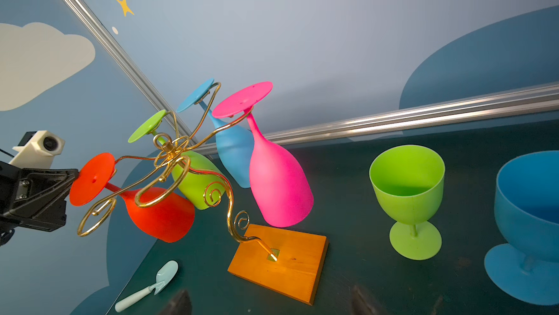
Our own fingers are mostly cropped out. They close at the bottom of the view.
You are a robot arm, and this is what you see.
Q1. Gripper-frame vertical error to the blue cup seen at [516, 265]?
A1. Down by 14.2 cm

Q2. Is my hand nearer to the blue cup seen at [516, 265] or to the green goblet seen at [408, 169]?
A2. The green goblet

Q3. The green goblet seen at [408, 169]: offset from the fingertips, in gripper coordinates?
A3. Right by 21.2 cm / down by 4.6 cm / forward by 22.2 cm

